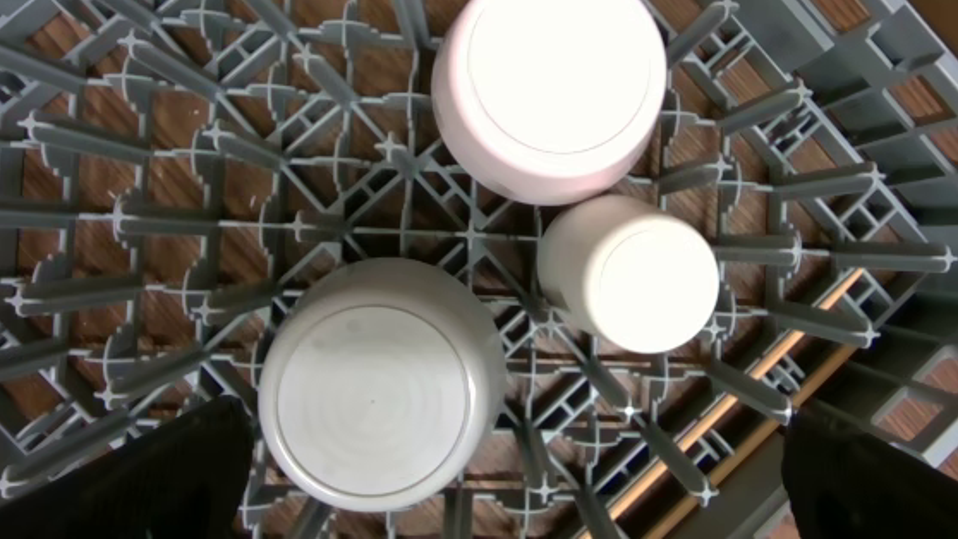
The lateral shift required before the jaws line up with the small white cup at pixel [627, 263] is 4.3 centimeters to the right.
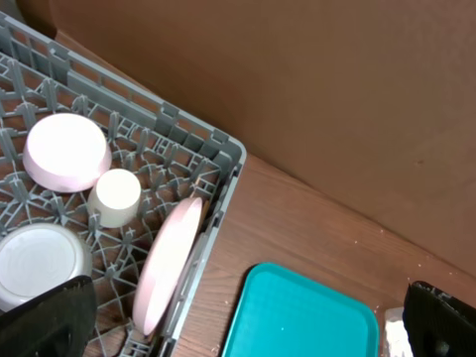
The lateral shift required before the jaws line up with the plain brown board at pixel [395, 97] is 19.9 centimeters to the right.
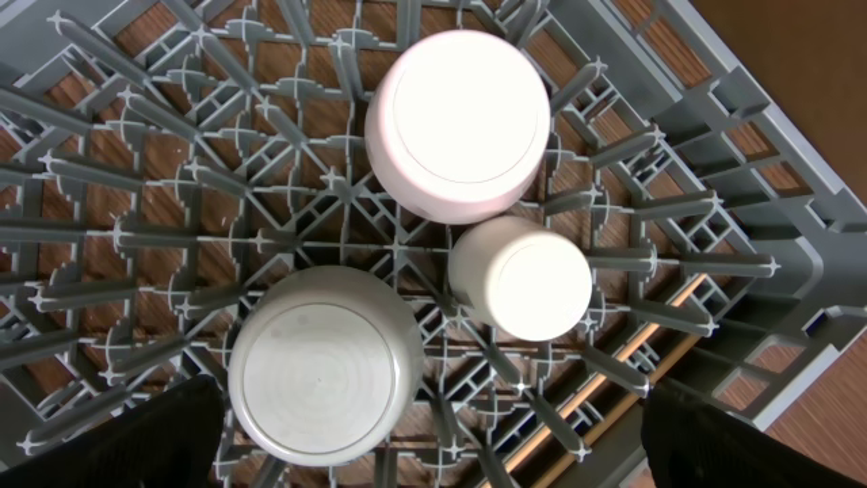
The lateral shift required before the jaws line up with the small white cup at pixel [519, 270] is 4.3 centimeters to the right.
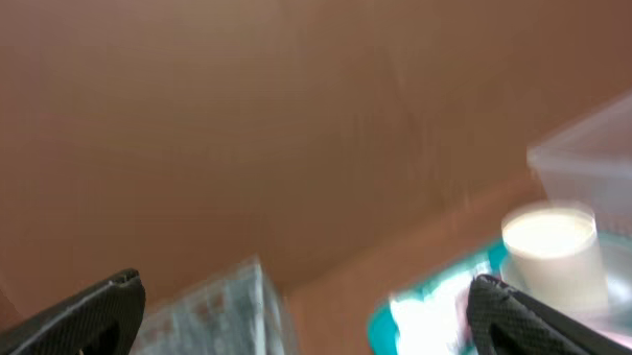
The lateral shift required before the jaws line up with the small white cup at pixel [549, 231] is 23.7 centimeters to the right.
